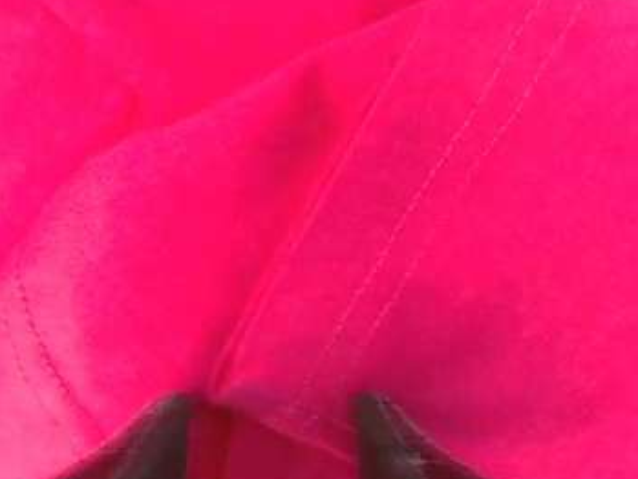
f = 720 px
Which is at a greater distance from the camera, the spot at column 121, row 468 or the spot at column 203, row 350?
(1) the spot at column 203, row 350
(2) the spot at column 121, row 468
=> (1) the spot at column 203, row 350
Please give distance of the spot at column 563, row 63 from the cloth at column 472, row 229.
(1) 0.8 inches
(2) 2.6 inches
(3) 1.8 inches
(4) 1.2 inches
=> (4) 1.2 inches
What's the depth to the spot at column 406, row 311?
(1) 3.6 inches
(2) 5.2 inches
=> (2) 5.2 inches
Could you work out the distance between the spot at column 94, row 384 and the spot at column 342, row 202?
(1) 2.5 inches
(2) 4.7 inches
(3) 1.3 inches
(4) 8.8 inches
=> (1) 2.5 inches
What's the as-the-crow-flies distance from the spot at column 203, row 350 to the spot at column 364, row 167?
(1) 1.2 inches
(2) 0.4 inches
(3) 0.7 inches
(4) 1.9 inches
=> (4) 1.9 inches
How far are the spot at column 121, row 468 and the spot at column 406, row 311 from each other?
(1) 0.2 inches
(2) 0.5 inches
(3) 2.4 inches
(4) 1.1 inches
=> (3) 2.4 inches
